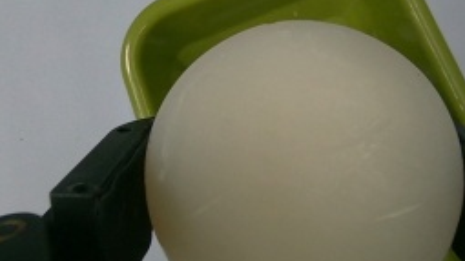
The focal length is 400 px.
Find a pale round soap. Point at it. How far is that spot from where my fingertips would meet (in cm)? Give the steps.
Where the fingertips would meet: at (285, 143), depth ≈ 11.2 cm
Pale round soap: at (305, 161), depth ≈ 7.2 cm
Ahead = object depth − fingertip depth = 7.2 − 11.2 = -4.0 cm
Right of the fingertips ≈ 0.0 cm
Down from the fingertips ≈ 0.0 cm
Total distance = √(ahead² + right² + down²) = √((-4.0)² + 0.0² + 0.0²) = 4.0 cm
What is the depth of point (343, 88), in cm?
7.2
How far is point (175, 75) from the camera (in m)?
0.136
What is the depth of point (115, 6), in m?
0.165
